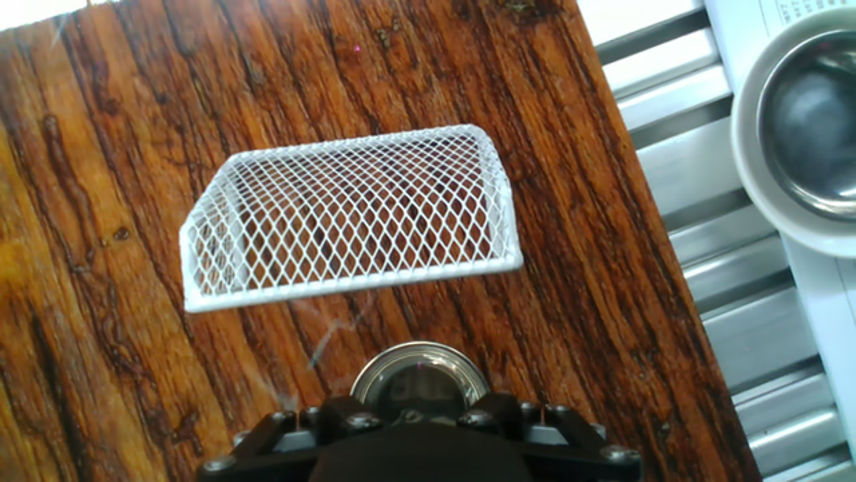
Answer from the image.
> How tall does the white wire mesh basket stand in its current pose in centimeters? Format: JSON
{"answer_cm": 6.4}
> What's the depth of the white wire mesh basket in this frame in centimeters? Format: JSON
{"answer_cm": 27.2}
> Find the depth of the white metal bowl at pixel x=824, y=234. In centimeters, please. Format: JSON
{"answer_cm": 25.8}
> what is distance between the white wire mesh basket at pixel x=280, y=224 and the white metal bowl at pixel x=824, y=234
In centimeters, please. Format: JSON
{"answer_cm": 23.6}
